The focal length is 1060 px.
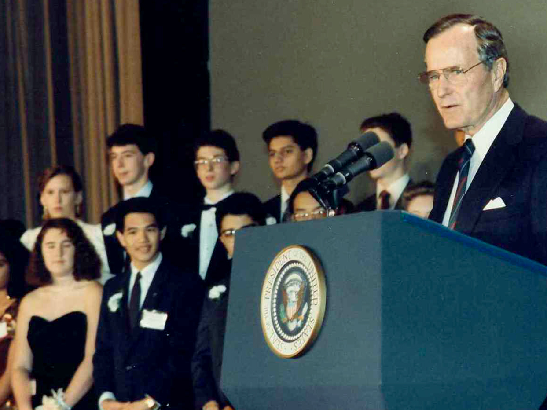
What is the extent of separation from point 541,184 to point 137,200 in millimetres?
3018

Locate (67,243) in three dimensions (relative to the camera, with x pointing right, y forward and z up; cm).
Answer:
(-94, 492, -18)

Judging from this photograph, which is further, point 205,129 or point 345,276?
point 205,129

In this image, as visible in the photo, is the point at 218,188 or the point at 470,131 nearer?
the point at 470,131

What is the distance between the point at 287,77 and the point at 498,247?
16.4 feet

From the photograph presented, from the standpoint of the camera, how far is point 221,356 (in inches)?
170

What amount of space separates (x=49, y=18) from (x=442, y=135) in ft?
9.72

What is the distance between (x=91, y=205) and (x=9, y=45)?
3.89 feet

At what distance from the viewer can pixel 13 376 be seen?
15.7 ft

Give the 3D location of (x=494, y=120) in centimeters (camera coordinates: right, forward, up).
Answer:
(45, 214, 17)

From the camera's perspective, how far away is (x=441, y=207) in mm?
2209

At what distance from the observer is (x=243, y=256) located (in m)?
1.69

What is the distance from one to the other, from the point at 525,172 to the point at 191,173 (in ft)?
15.7

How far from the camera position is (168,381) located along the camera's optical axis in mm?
4378

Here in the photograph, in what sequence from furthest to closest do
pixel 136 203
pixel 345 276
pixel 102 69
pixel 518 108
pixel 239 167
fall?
pixel 102 69 → pixel 239 167 → pixel 136 203 → pixel 518 108 → pixel 345 276

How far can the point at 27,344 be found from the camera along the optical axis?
4.82 m

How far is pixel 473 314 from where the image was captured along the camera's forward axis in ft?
4.95

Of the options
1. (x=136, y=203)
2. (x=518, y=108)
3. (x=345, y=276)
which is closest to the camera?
(x=345, y=276)

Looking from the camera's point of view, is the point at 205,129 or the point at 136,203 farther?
the point at 205,129

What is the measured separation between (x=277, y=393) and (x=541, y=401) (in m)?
0.42

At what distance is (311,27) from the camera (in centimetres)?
652

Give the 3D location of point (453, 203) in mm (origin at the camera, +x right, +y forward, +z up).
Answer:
(361, 2110, 2)

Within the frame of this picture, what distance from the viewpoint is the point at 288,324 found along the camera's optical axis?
1538 mm
